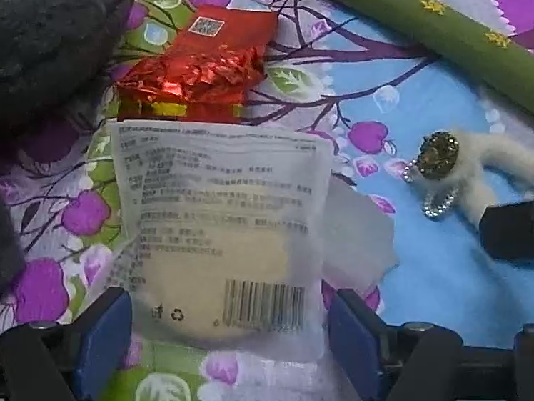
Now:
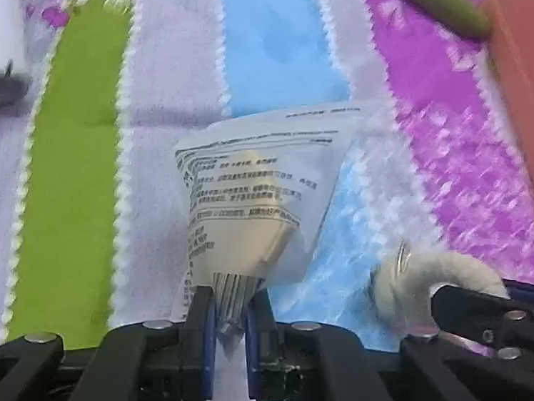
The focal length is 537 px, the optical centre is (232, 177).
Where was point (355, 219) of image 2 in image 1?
out of view
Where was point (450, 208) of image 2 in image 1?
out of view
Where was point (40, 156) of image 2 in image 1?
out of view
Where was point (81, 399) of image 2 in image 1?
on the gripper
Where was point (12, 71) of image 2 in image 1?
out of view
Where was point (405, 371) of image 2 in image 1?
on the gripper
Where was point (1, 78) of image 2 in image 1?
out of view
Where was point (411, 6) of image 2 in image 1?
out of view
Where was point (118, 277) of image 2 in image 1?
out of view
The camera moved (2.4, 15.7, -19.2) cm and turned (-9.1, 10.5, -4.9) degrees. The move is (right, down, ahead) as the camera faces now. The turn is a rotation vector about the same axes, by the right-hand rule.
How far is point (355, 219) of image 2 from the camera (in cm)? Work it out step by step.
In image 1: out of view, so can't triangulate
Depth: about 27.4 cm
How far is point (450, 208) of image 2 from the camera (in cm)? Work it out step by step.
In image 1: out of view, so can't triangulate
Depth: about 28.6 cm
